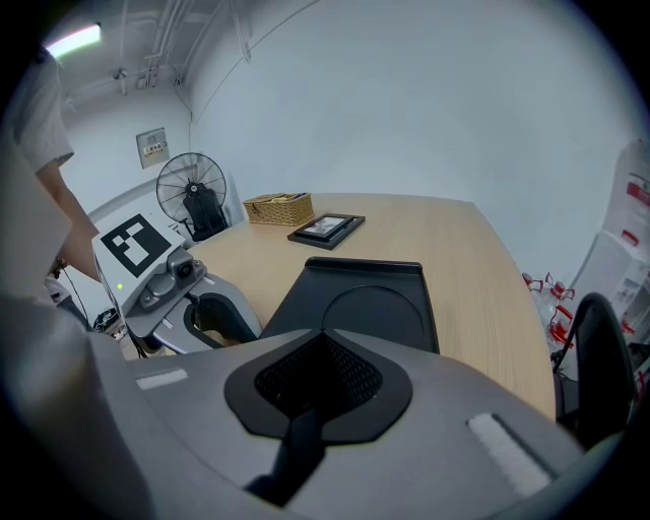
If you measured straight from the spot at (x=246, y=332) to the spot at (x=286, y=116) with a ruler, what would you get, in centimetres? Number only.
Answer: 118.7
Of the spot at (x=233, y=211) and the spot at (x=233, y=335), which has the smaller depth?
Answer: spot at (x=233, y=335)
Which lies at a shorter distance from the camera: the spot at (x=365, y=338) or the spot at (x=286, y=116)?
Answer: spot at (x=365, y=338)
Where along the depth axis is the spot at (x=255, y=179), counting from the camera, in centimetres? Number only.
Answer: 119.1
